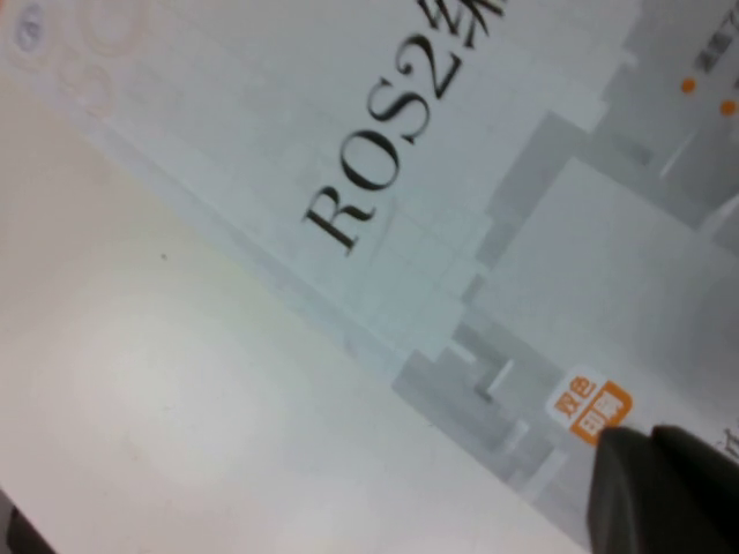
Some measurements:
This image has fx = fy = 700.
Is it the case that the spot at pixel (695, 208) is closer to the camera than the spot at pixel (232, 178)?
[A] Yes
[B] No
[A] Yes

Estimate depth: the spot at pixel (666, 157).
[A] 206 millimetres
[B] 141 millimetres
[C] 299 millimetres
[B] 141 millimetres

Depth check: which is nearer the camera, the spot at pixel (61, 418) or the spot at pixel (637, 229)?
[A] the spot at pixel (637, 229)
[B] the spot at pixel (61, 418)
[A] the spot at pixel (637, 229)

